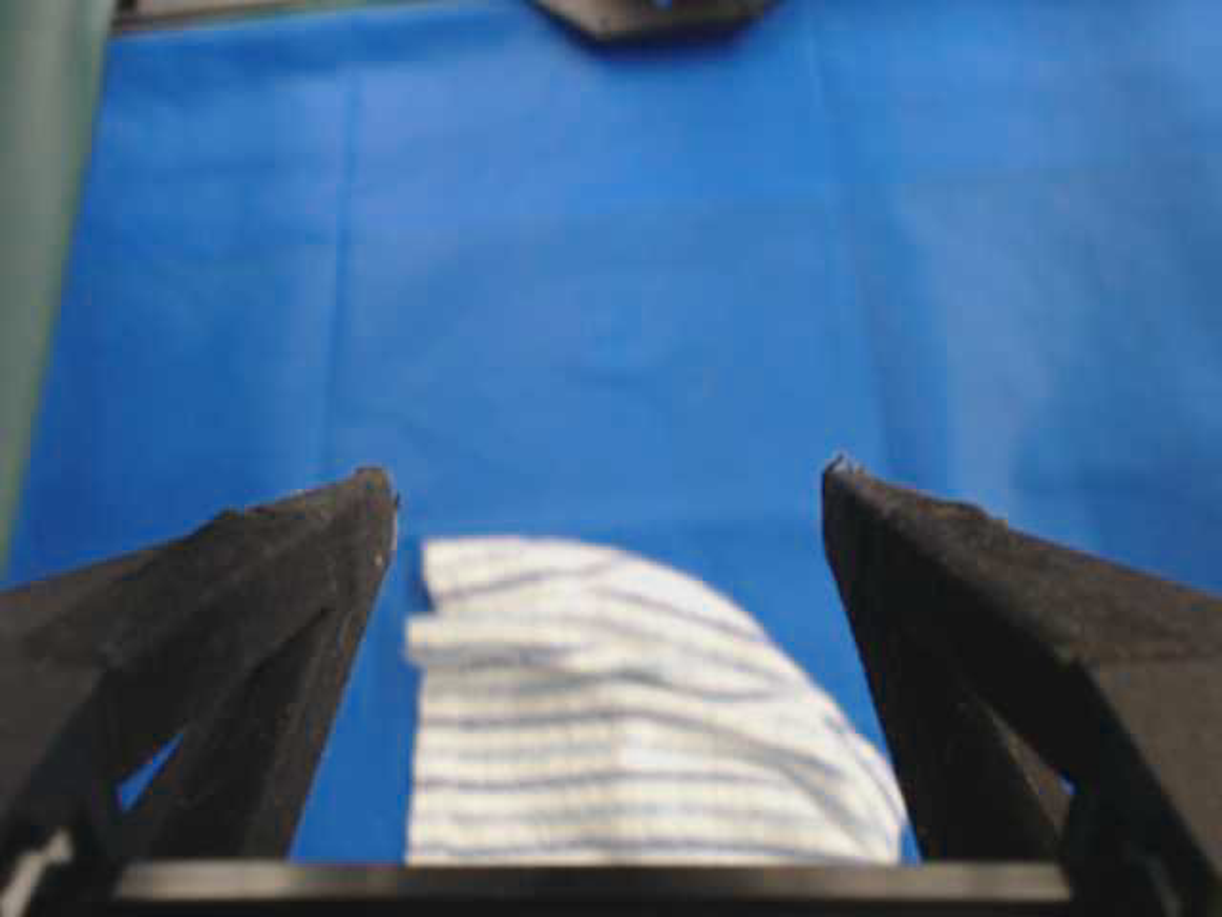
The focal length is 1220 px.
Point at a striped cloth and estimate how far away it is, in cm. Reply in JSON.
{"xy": [613, 717], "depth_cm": 51.0}
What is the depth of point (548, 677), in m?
0.52
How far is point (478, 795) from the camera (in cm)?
50.5
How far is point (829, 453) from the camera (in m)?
0.57
